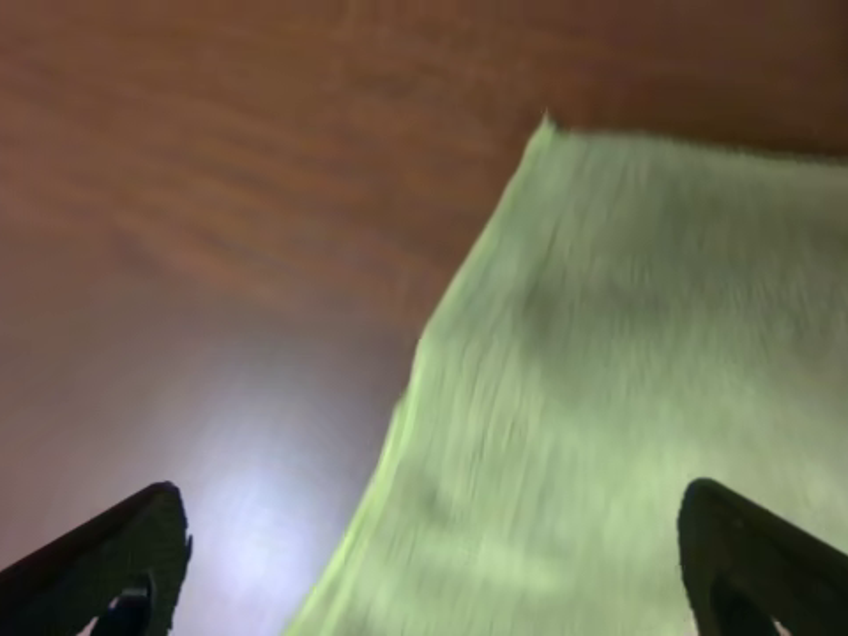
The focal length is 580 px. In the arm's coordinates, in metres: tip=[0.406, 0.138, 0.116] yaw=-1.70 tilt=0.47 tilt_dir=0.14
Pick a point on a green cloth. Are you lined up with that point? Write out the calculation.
Green cloth: at (686, 325)
Spot straight below the gripper: (469, 415)
Offset right in the image ≈ 0.078 m
Offset up in the image ≈ 0.033 m
Image right, in the arm's axes = (cos(yaw), sin(yaw)) = (cos(-1.70), sin(-1.70)) = (-0.129, -0.992)
Image up, in the arm's axes = (-sin(yaw), cos(yaw)) = (0.992, -0.129)
Move = offset right × image right + offset up × image up = 0.078 × (-0.129, -0.992) + 0.033 × (0.992, -0.129) = (0.023, -0.082) m
New position = tip + move = (0.406, 0.138) + (0.023, -0.082) = (0.429, 0.056) m
Length of the move = √(0.023² + (-0.082)²) = 0.085 m
Lined up (within 0.02 m)? 0.085 ≥ 0.02, so no
